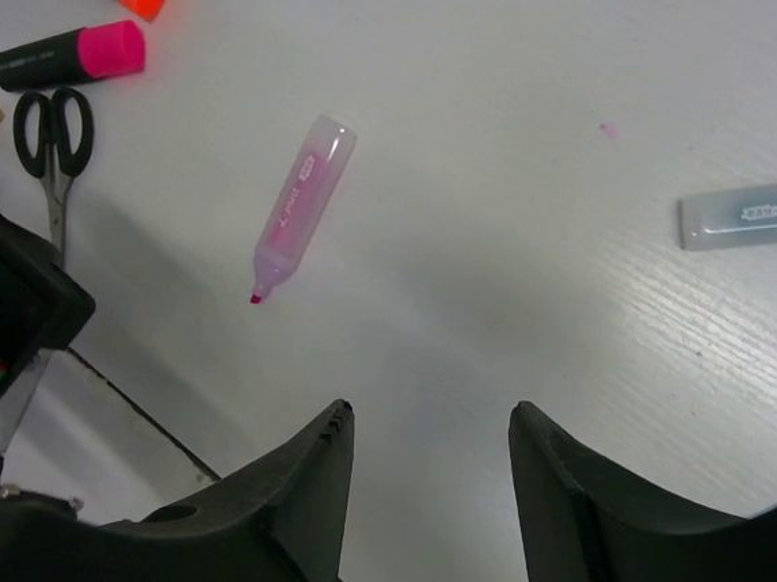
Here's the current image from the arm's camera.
Q: After the wrist spins the camera half a turn around its viewing axis, where would the lilac marker at (x=330, y=143) be relative to the pink-and-black marker at (x=83, y=54): left or right?
A: left
Q: If this photo were mirrored left-to-right, would the lilac marker at (x=330, y=143) appear on the right or left of the pink-and-black marker at (x=83, y=54)?
A: left
